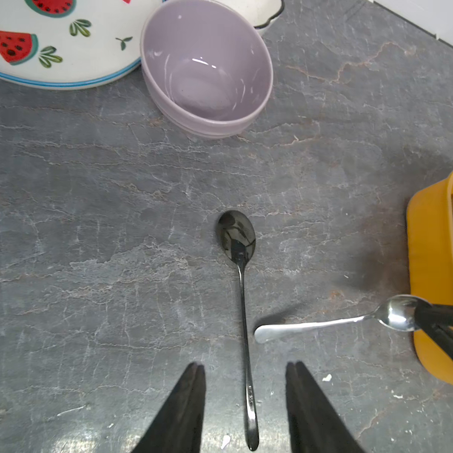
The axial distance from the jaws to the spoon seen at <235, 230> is 17 centimetres.
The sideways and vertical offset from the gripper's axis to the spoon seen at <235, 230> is 1 centimetre to the left and 3 centimetres down.
